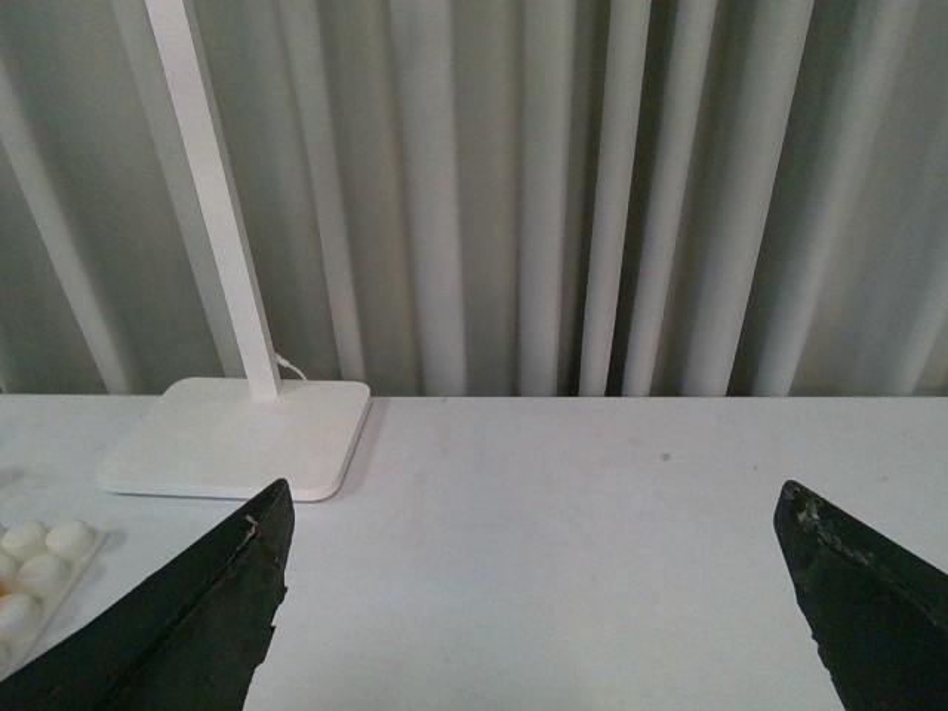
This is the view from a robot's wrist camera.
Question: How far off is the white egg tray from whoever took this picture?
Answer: 15.0 inches

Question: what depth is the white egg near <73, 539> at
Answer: 16.3 inches

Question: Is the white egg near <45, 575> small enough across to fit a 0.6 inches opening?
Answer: No

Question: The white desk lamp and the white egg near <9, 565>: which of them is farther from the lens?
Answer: The white desk lamp

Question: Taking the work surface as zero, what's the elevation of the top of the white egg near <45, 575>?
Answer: 0.8 inches

